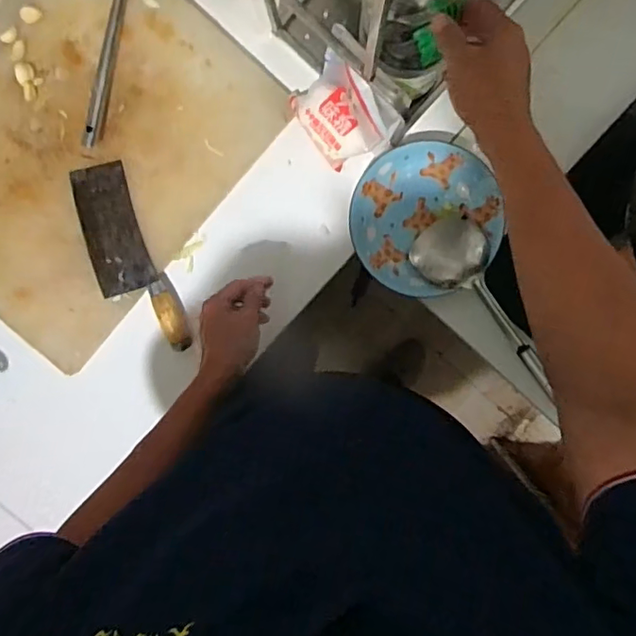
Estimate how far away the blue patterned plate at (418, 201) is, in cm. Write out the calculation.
Endpoints: (426, 140), (426, 297)
Real size ≈ 20.9 cm
Size in pixels = 297 − 140 = 157 px
Focal length ≈ 540 px
Depth = focal length × real size ÷ size in pixels = 540 × 20.9 ÷ 157 = 71.9 cm
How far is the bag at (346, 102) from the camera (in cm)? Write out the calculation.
Endpoints: (319, 75), (388, 145)
Real size ≈ 11.7 cm
Size in pixels = √((388 − 319)² + (145 − 75)²) = 98 px
Depth = focal length × real size ÷ size in pixels = 540 × 11.7 ÷ 98 = 64.5 cm
